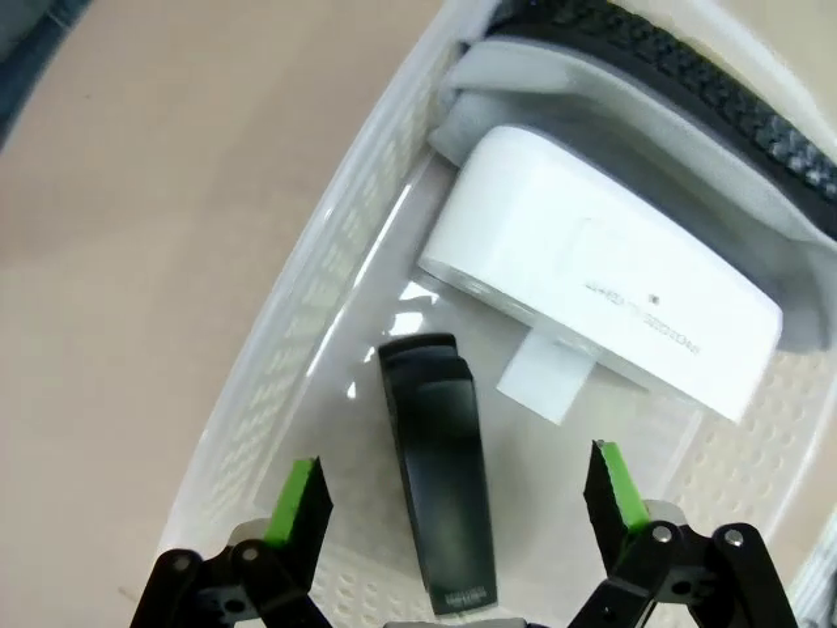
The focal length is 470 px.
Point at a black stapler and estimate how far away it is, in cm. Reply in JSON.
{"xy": [441, 491], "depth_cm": 16.6}
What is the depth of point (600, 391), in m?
0.211
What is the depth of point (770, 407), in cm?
17.4
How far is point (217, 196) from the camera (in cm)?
19.4
